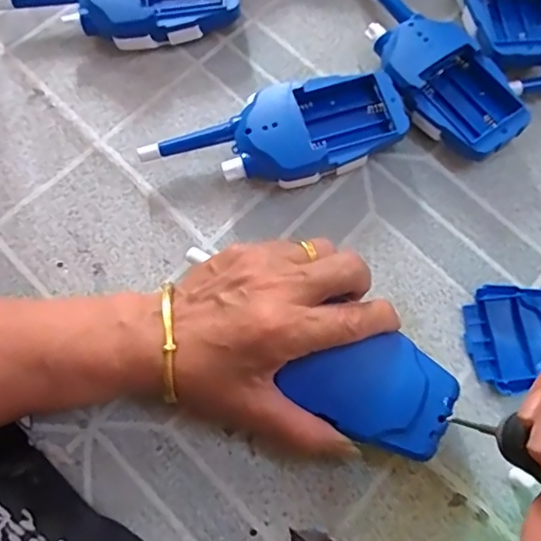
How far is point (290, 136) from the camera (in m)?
0.32
